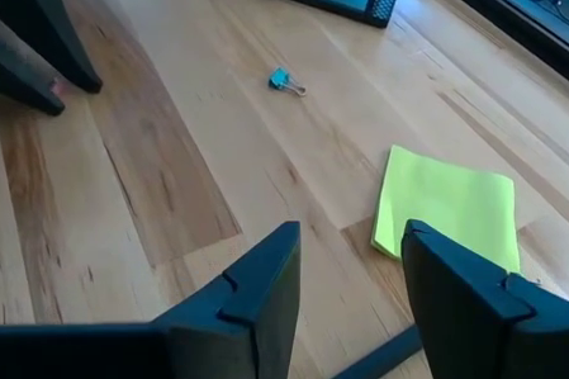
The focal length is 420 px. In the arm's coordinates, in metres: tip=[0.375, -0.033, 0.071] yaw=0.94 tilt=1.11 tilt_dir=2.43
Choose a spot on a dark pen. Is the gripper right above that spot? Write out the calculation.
Dark pen: at (358, 364)
Where the gripper would land: (311, 349)
Gap right in the picture ≈ 0.019 m
Gap up in the picture ≈ -0.004 m
Picture right, in the arm's axes = (cos(yaw), sin(yaw)) = (cos(0.94), sin(0.94)) = (0.590, 0.808)
Picture up, in the arm's axes = (-sin(yaw), cos(yaw)) = (-0.808, 0.590)
Move = gap right · picture right + gap up · picture up = 0.019 · (0.590, 0.808) + (-0.004) · (-0.808, 0.590) = (0.014, 0.013) m
Target = tip + move = (0.375, -0.033) + (0.014, 0.013) = (0.389, -0.020) m
Length of the move = √(0.014² + 0.013²) = 0.019 m
Lined up (within 0.02 m)? 0.019 < 0.02, so yes
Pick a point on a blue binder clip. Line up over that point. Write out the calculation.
Blue binder clip: at (280, 80)
Where the gripper would land: (311, 349)
Gap right in the picture ≈ -0.024 m
Gap up in the picture ≈ 0.167 m
Picture right, in the arm's axes = (cos(yaw), sin(yaw)) = (cos(0.94), sin(0.94)) = (0.590, 0.808)
Picture up, in the arm's axes = (-sin(yaw), cos(yaw)) = (-0.808, 0.590)
Move = gap right · picture right + gap up · picture up = -0.024 · (0.590, 0.808) + 0.167 · (-0.808, 0.590) = (-0.149, 0.079) m
Target = tip + move = (0.375, -0.033) + (-0.149, 0.079) = (0.226, 0.046) m
Length of the move = √((-0.149)² + 0.079²) = 0.169 m
Already lined up (within 0.02 m)? 0.169 ≥ 0.02, so no
